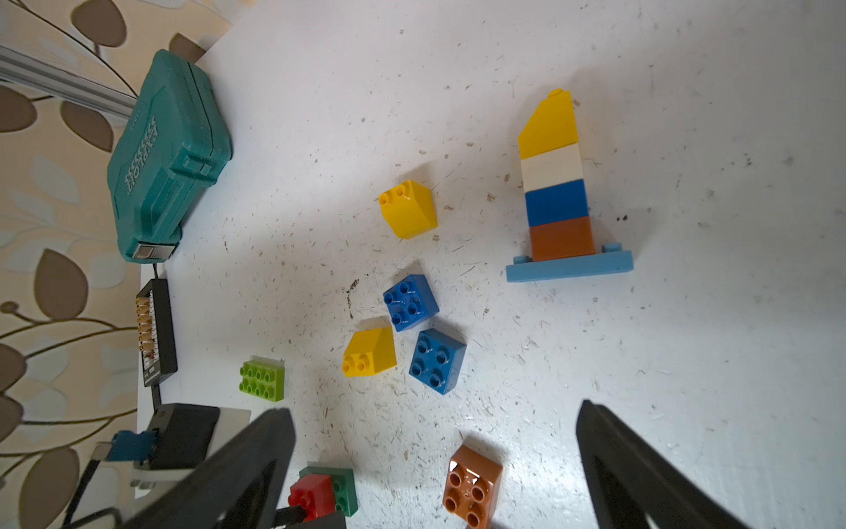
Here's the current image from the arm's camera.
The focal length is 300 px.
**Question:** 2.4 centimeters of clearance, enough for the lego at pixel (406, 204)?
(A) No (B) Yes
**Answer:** A

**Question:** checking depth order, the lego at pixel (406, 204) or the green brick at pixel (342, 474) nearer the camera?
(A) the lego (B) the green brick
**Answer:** A

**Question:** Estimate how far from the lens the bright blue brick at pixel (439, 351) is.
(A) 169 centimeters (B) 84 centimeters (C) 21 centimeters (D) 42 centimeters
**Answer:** C

